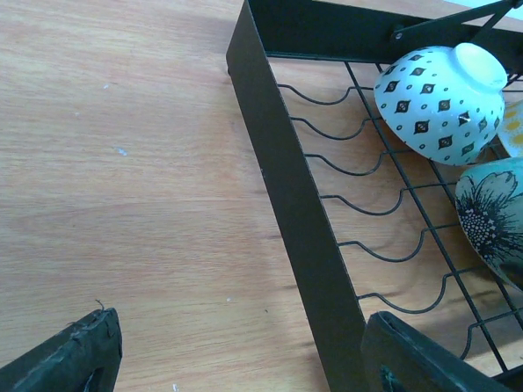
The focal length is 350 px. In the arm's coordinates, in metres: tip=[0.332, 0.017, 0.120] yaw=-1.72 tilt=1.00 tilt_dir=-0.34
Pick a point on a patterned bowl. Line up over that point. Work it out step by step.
Patterned bowl: at (439, 97)
Where the gripper would land: (182, 366)
Offset right in the image ≈ 0.172 m
Offset up in the image ≈ 0.192 m
Image right, in the arm's axes = (cos(yaw), sin(yaw)) = (cos(-1.72), sin(-1.72)) = (-0.149, -0.989)
Image up, in the arm's axes = (-sin(yaw), cos(yaw)) = (0.989, -0.149)
Move = offset right × image right + offset up × image up = 0.172 × (-0.149, -0.989) + 0.192 × (0.989, -0.149) = (0.164, -0.199) m
New position = tip + move = (0.332, 0.017) + (0.164, -0.199) = (0.496, -0.182) m
Distance to move = √(0.164² + (-0.199)²) = 0.258 m
Lined up before moving (within 0.02 m)? 0.258 ≥ 0.02, so no
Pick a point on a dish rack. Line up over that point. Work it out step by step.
Dish rack: at (297, 30)
Where the gripper would land: (182, 366)
Offset right in the image ≈ 0.063 m
Offset up in the image ≈ 0.252 m
Image right, in the arm's axes = (cos(yaw), sin(yaw)) = (cos(-1.72), sin(-1.72)) = (-0.149, -0.989)
Image up, in the arm's axes = (-sin(yaw), cos(yaw)) = (0.989, -0.149)
Move = offset right × image right + offset up × image up = 0.063 × (-0.149, -0.989) + 0.252 × (0.989, -0.149) = (0.240, -0.100) m
New position = tip + move = (0.332, 0.017) + (0.240, -0.100) = (0.572, -0.083) m
Distance to move = √(0.240² + (-0.100)²) = 0.260 m
Lined up before moving (within 0.02 m)? 0.260 ≥ 0.02, so no
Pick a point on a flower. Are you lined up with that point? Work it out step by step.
Flower: at (489, 208)
Where the gripper would land: (182, 366)
Offset right in the image ≈ 0.208 m
Offset up in the image ≈ 0.109 m
Image right, in the arm's axes = (cos(yaw), sin(yaw)) = (cos(-1.72), sin(-1.72)) = (-0.149, -0.989)
Image up, in the arm's axes = (-sin(yaw), cos(yaw)) = (0.989, -0.149)
Move = offset right × image right + offset up × image up = 0.208 × (-0.149, -0.989) + 0.109 × (0.989, -0.149) = (0.077, -0.222) m
New position = tip + move = (0.332, 0.017) + (0.077, -0.222) = (0.409, -0.205) m
Distance to move = √(0.077² + (-0.222)²) = 0.235 m
Lined up (within 0.02 m)? 0.235 ≥ 0.02, so no
